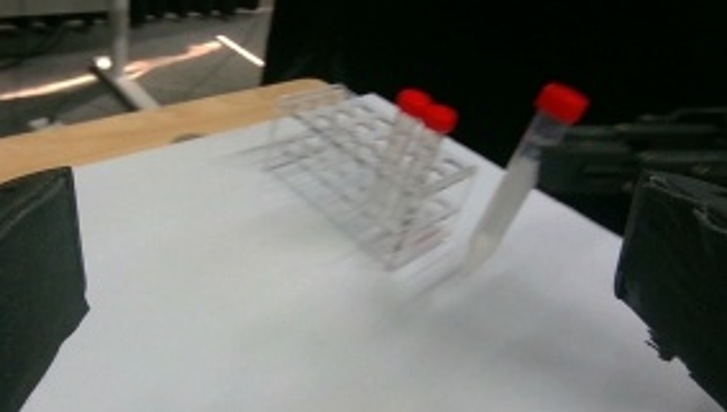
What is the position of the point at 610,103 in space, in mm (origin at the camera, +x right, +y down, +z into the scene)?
(431, -182, 1025)

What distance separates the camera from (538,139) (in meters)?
0.285

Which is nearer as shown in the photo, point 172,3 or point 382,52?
point 382,52

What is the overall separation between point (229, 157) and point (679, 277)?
45.3cm

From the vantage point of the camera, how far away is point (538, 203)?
576mm

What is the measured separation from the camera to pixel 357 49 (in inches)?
57.82

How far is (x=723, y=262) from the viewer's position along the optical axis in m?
0.075

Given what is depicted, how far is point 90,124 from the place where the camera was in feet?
1.705

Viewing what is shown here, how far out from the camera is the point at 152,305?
1.124ft

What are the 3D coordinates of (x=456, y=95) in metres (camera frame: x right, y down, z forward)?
(0.206, -0.249, 1.271)

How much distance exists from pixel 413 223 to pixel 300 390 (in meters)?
0.149

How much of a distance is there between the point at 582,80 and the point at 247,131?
736 mm

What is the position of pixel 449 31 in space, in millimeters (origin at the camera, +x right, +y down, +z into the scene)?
(187, -385, 1235)

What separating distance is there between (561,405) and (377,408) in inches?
4.86

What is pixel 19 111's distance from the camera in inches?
59.61

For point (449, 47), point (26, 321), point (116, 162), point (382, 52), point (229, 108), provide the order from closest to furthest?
point (26, 321)
point (116, 162)
point (229, 108)
point (449, 47)
point (382, 52)

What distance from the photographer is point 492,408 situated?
1.169 feet

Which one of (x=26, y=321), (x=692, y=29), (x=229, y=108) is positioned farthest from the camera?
(x=692, y=29)

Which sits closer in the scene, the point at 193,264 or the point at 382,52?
the point at 193,264

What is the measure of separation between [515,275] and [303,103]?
225 millimetres

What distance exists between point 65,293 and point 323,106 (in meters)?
0.409

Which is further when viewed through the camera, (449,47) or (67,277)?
(449,47)

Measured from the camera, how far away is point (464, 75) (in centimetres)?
124.0
